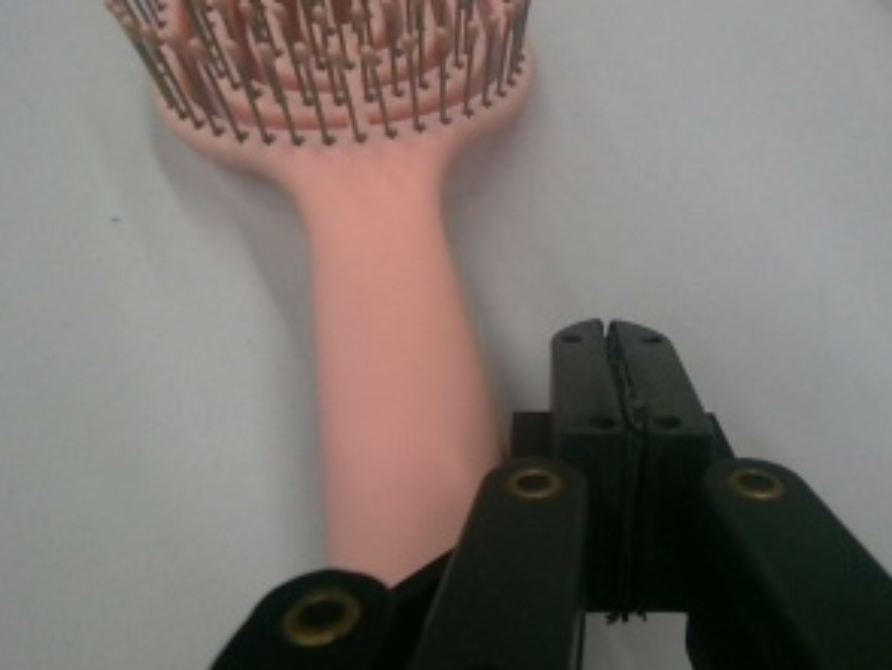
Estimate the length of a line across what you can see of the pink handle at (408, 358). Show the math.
Real span ≈ 2.3 cm
Endpoints: (319, 371), (479, 349)
Span in pixels = √((479 − 319)² + (371 − 349)²) = 162 px
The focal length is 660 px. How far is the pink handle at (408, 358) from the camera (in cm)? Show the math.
Depth = focal length × real span / span in pixels = 660 × 2.3 / 162 = 9.4 cm
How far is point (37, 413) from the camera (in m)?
0.103
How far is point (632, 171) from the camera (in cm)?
13.5
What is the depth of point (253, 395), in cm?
10.8
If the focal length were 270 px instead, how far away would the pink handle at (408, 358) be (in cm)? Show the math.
Depth = focal length × real span / span in pixels = 270 × 2.3 / 162 = 3.8 cm
